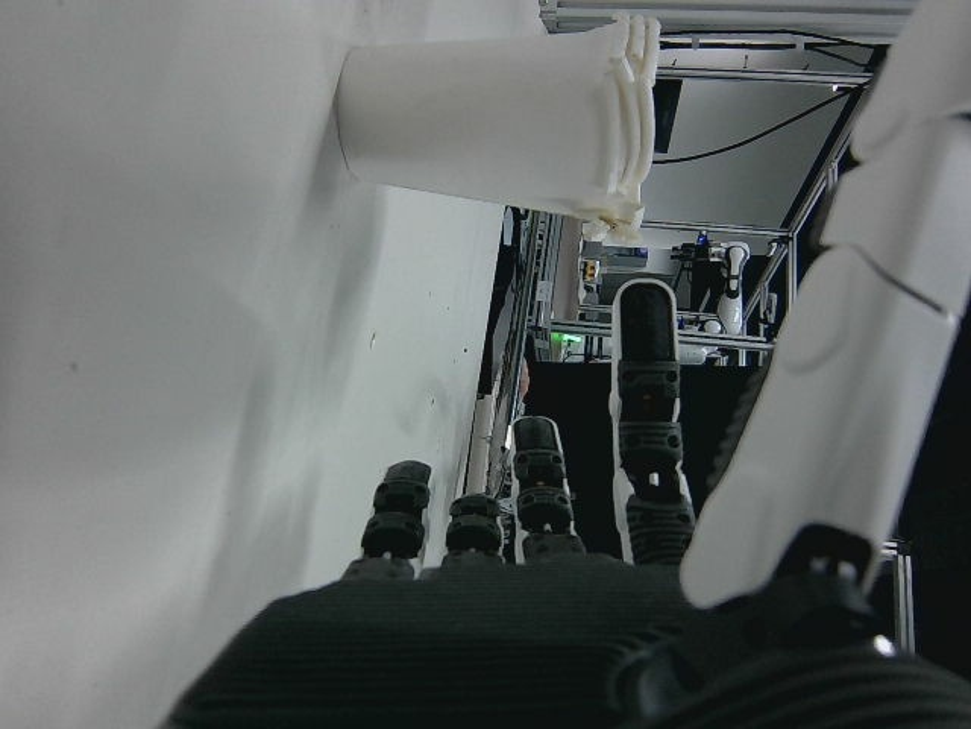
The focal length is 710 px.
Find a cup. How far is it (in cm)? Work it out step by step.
Position in the image: (487, 123)
Edge pixels: (335, 115), (655, 131)
Size in the image = sqrt((655 - 335)^2 + (131 - 115)^2) = 320 px
Real size ≈ 11.2 cm
Depth = focal length * real size / size in the image = 710 * 11.2 / 320 = 24.8 cm
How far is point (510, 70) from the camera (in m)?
0.235
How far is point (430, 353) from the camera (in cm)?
43.5
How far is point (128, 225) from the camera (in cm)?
14.6
